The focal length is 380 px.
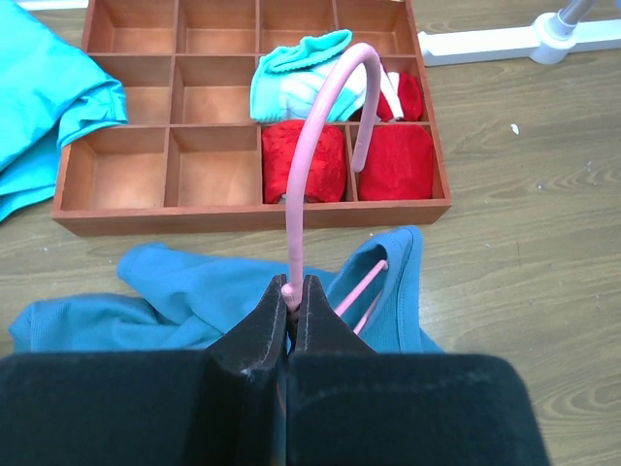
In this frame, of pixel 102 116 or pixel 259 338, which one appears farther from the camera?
pixel 102 116

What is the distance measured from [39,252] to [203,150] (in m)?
0.179

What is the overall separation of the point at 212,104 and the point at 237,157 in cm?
7.2

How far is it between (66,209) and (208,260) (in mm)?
128

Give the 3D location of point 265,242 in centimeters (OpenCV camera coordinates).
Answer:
(-4.6, 0.7, 37.1)

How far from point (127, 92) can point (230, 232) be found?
7.73 inches

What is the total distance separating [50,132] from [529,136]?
50.8 cm

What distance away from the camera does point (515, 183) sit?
1.374 feet

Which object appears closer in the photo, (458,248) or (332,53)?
(332,53)

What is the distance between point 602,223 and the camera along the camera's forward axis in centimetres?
41.1

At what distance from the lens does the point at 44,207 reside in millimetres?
363

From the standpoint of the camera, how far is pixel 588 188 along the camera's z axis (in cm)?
42.5

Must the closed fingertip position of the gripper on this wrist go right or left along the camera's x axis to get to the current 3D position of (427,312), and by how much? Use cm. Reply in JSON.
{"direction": "right", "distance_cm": 11.5}

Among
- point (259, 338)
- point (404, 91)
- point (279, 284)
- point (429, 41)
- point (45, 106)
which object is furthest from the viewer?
point (429, 41)

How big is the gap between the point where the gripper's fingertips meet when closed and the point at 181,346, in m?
0.194

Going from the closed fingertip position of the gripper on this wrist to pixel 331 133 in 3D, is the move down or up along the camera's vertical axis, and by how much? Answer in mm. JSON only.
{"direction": "up", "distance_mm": 114}

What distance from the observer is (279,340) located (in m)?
0.086

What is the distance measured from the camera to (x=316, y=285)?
130 mm

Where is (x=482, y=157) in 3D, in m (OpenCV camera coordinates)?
(0.190, -0.087, 0.426)

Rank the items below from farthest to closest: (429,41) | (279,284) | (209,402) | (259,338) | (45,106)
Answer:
1. (429,41)
2. (45,106)
3. (279,284)
4. (259,338)
5. (209,402)

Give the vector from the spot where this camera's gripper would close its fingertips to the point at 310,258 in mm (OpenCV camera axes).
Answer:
(3, 3, 220)

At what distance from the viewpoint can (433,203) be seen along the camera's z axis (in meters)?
0.345

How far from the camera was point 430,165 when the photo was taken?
369 millimetres

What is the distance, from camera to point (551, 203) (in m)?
0.414

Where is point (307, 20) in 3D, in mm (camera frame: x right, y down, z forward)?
(-7, -251, 443)

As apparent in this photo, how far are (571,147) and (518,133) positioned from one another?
0.211 feet
